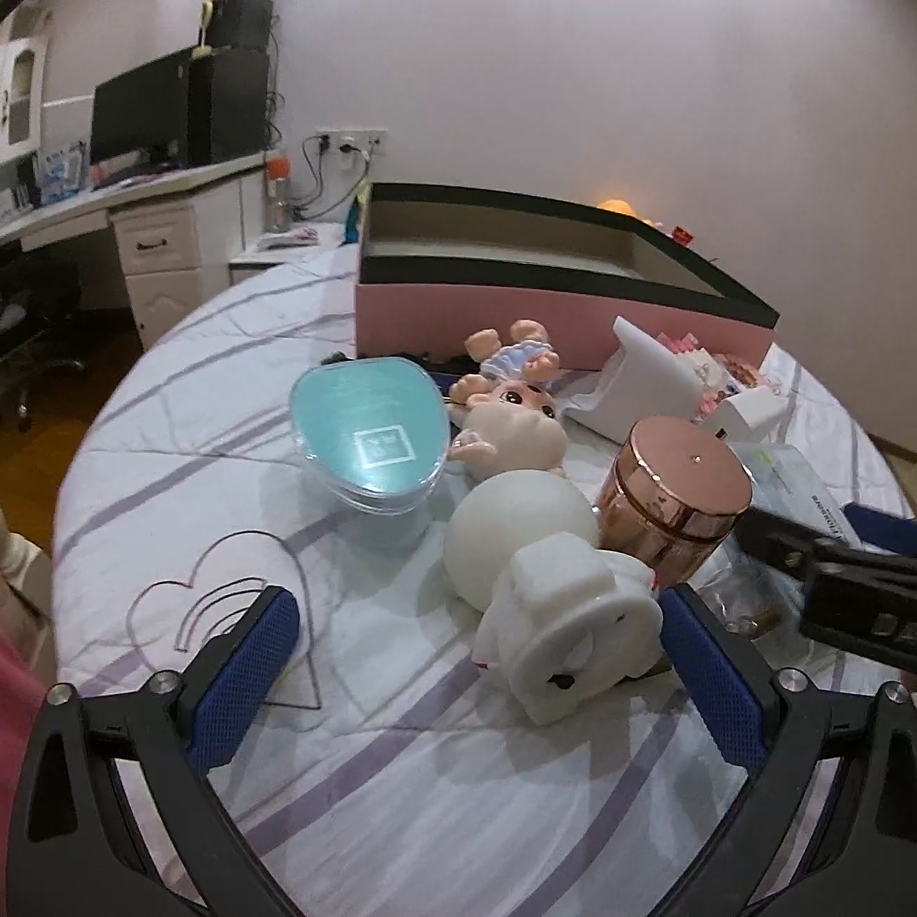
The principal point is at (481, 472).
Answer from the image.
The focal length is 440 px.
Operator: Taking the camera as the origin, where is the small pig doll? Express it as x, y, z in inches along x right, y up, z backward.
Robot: (0.5, 0.5, -5.9)
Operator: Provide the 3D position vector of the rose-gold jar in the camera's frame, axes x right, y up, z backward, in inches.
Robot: (2.2, -0.3, -4.3)
